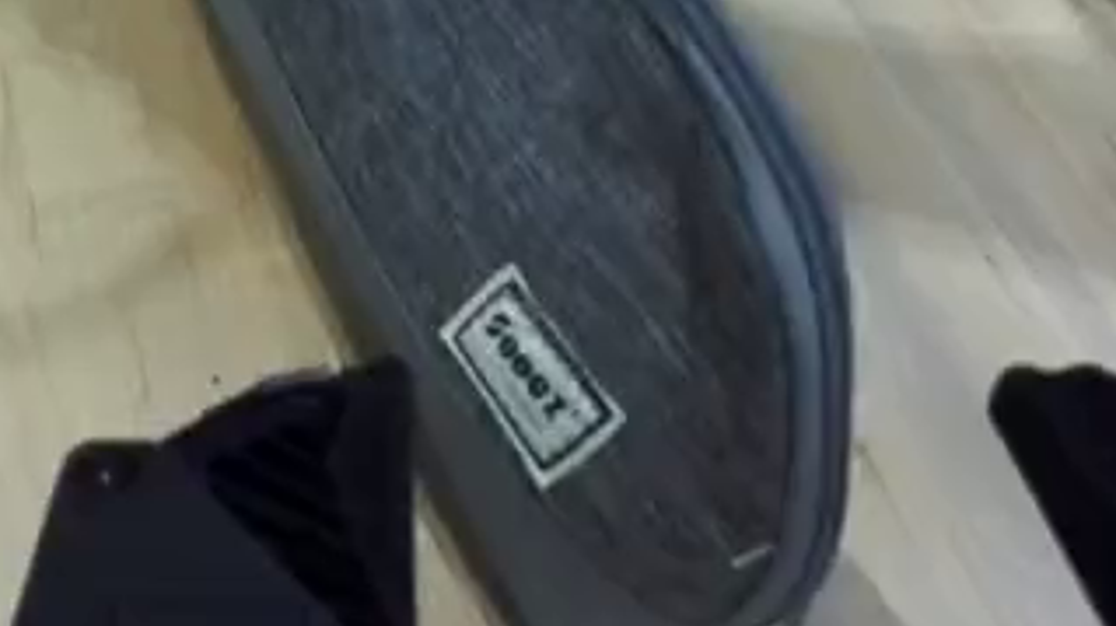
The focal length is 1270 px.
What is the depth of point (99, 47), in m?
0.32
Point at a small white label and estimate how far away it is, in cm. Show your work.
Position in the image: (530, 382)
Edges: (470, 298), (585, 457)
Span in pixels = √((585 − 470)² + (457 − 298)²) = 196 px
Physical span ≈ 3.6 cm
Depth = focal length × physical span ÷ span in pixels = 1270 × 3.6 ÷ 196 = 23.3 cm
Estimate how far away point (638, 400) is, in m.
0.21
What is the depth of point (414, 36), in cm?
25.2
